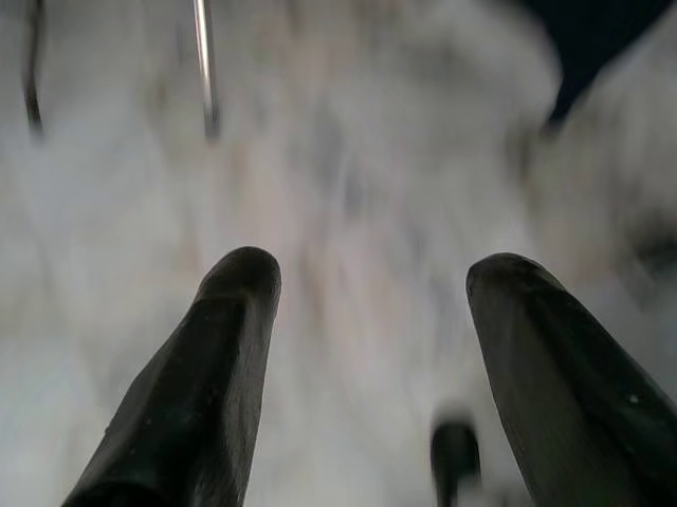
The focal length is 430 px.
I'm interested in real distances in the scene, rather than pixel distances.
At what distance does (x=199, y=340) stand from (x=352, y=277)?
700 mm

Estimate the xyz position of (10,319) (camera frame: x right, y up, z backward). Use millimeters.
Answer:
(-639, -127, -818)

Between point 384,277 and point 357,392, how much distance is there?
0.661ft

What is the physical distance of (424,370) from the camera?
0.69m

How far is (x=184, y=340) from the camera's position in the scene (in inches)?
2.53

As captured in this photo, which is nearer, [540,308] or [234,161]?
[540,308]

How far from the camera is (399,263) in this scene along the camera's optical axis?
30.39 inches

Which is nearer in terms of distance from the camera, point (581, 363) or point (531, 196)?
point (581, 363)

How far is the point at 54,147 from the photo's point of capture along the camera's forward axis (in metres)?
0.89

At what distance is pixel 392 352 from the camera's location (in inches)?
27.64

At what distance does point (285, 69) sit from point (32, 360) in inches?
29.91

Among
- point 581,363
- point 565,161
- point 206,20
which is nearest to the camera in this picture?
point 581,363

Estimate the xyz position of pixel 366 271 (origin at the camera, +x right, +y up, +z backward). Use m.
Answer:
(0.041, -0.033, -0.765)

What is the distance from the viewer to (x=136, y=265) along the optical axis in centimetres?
81.8

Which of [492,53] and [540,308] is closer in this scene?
[540,308]

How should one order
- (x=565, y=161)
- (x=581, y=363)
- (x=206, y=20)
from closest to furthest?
(x=581, y=363), (x=206, y=20), (x=565, y=161)

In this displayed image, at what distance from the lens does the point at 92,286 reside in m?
0.82

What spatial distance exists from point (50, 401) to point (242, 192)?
0.52 metres

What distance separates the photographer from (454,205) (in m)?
0.82

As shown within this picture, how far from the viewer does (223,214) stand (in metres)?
0.83

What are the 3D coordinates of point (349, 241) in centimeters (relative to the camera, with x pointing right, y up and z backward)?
(1.2, 2.2, -79.2)

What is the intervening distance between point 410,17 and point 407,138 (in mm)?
303

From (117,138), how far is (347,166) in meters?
0.48
